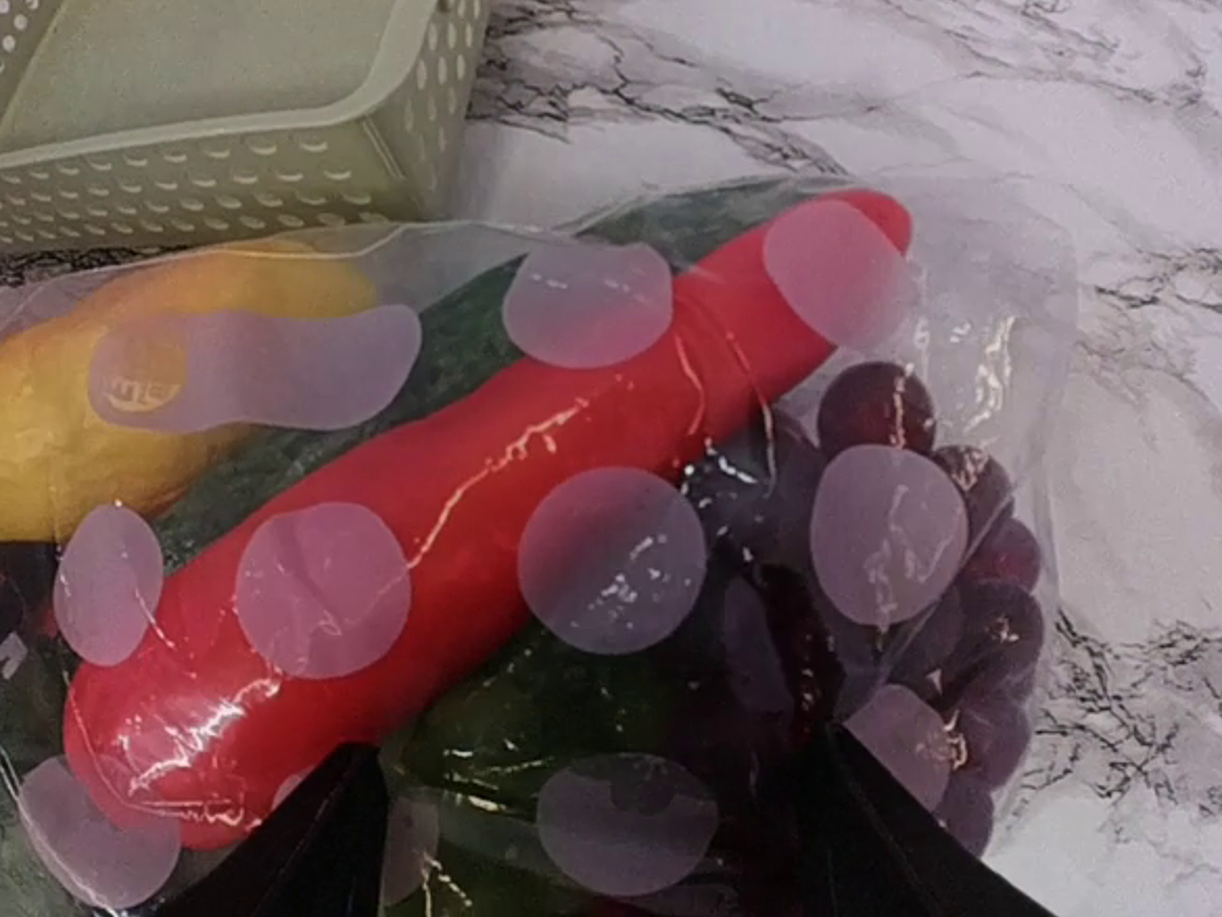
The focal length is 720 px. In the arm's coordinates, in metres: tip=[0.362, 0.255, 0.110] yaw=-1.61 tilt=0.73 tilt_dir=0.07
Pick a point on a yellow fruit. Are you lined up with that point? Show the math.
Yellow fruit: at (36, 452)
Where the gripper would land if it went straight down: (591, 772)
Offset right in the image ≈ -0.099 m
Offset up in the image ≈ 0.047 m
Image right, in the arm's axes = (cos(yaw), sin(yaw)) = (cos(-1.61), sin(-1.61)) = (-0.039, -0.999)
Image up, in the arm's axes = (-sin(yaw), cos(yaw)) = (0.999, -0.039)
Move = offset right · image right + offset up · image up = -0.099 · (-0.039, -0.999) + 0.047 · (0.999, -0.039) = (0.051, 0.097) m
Goal = tip + move = (0.362, 0.255) + (0.051, 0.097) = (0.413, 0.352) m
Distance to move = √(0.051² + 0.097²) = 0.110 m
Lined up (within 0.02 m)? 0.110 ≥ 0.02, so no
